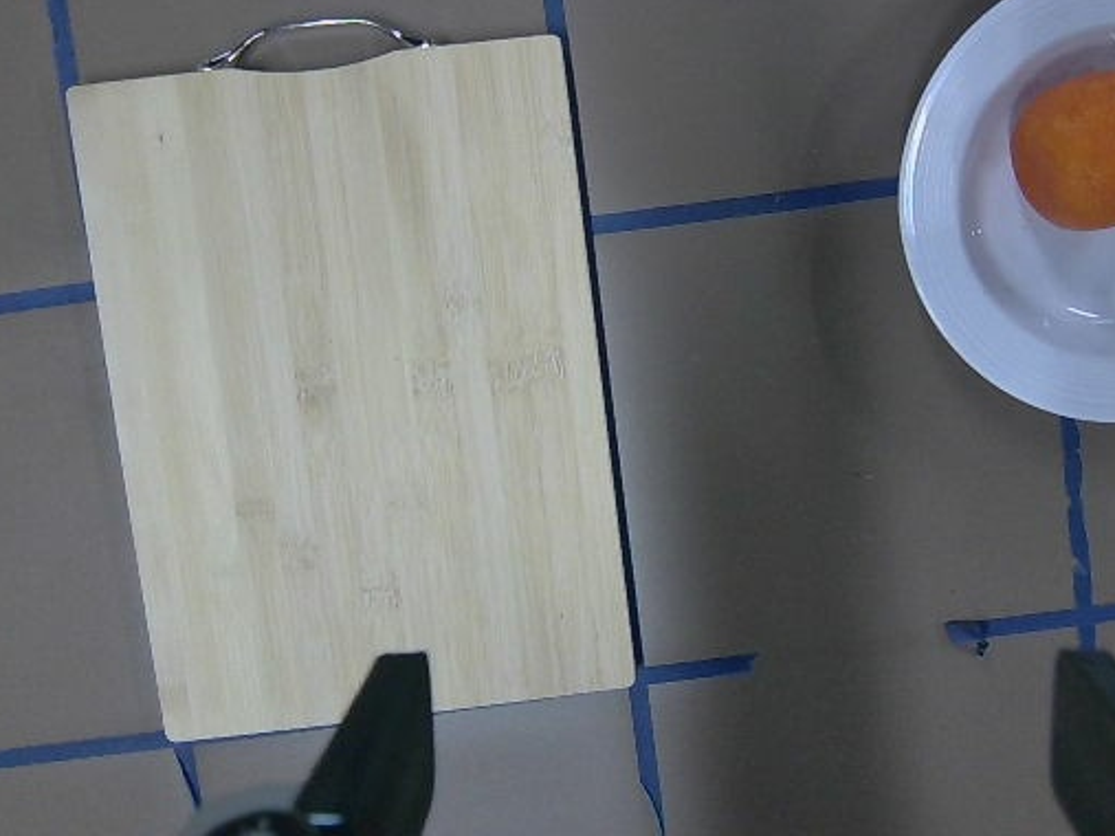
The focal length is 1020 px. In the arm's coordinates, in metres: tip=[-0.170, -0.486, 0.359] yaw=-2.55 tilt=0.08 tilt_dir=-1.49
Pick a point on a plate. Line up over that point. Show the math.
Plate: at (1091, 324)
Going straight down, the gripper lands at: (657, 393)
Gap right in the image ≈ 0.220 m
Gap up in the image ≈ 0.032 m
Image right, in the arm's axes = (cos(yaw), sin(yaw)) = (cos(-2.55), sin(-2.55)) = (-0.830, -0.558)
Image up, in the arm's axes = (-sin(yaw), cos(yaw)) = (0.558, -0.830)
Move = gap right * image right + gap up * image up = 0.220 * (-0.830, -0.558) + 0.032 * (0.558, -0.830) = (-0.165, -0.149) m
New position = tip + move = (-0.170, -0.486) + (-0.165, -0.149) = (-0.335, -0.635) m
Distance to move = sqrt((-0.165)^2 + (-0.149)^2) = 0.222 m
Lined up before moving (within 0.02 m)? 0.222 >= 0.02, so no
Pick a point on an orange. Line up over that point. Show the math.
Orange: at (1100, 144)
Going straight down, the gripper lands at: (657, 393)
Gap right in the image ≈ 0.198 m
Gap up in the image ≈ 0.116 m
Image right, in the arm's axes = (cos(yaw), sin(yaw)) = (cos(-2.55), sin(-2.55)) = (-0.830, -0.558)
Image up, in the arm's axes = (-sin(yaw), cos(yaw)) = (0.558, -0.830)
Move = gap right * image right + gap up * image up = 0.198 * (-0.830, -0.558) + 0.116 * (0.558, -0.830) = (-0.100, -0.207) m
New position = tip + move = (-0.170, -0.486) + (-0.100, -0.207) = (-0.270, -0.693) m
Distance to move = sqrt((-0.100)^2 + (-0.207)^2) = 0.230 m
Lined up before moving (within 0.02 m)? 0.230 >= 0.02, so no
